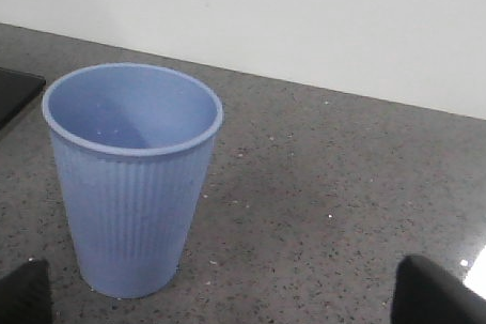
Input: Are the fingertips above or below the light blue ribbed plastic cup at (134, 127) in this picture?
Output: In the picture, the fingertips are below the light blue ribbed plastic cup at (134, 127).
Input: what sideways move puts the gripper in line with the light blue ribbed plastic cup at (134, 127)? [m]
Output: Roughly 0.049 m left.
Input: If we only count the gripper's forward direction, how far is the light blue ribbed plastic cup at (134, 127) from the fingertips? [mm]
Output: Around 167 mm forward.
